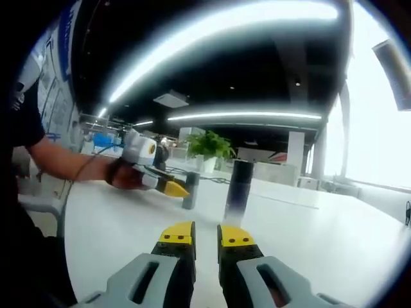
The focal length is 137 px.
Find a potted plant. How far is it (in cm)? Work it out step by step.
Position in the image: (208, 146)
Endpoints: (195, 157), (223, 138)
Apparent size = √((223 - 195)² + (157 - 138)²) = 34 px
True size ≈ 25.1 cm
Depth = focal length · true size / apparent size = 137 · 25.1 / 34 = 101.1 cm
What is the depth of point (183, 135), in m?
5.755
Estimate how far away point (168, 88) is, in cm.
329.7
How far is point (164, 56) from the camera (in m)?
1.978
